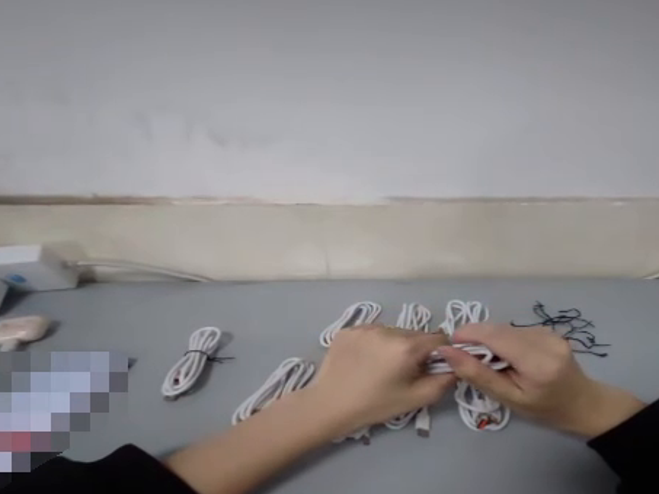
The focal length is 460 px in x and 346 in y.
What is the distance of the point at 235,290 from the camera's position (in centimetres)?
57.9

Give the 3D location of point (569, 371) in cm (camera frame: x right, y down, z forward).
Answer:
(13.2, 8.9, 22.4)

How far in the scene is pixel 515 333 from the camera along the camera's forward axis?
0.232 metres

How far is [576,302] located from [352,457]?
33.8cm

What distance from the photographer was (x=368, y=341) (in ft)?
0.895

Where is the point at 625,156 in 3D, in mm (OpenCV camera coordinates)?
(332, -137, 497)

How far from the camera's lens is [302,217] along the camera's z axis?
0.557 meters

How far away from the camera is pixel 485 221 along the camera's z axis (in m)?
0.536

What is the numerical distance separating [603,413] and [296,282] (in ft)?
1.372

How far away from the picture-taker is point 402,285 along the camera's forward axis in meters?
0.561

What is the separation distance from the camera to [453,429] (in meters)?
0.296

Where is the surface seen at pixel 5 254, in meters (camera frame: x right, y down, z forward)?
(-0.330, 0.017, 0.551)

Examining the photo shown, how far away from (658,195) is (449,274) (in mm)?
274

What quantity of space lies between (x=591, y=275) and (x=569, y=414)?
0.372m

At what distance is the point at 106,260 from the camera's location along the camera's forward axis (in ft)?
1.986

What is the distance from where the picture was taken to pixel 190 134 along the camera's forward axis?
1.758 feet

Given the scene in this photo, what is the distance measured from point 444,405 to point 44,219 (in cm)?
51.7
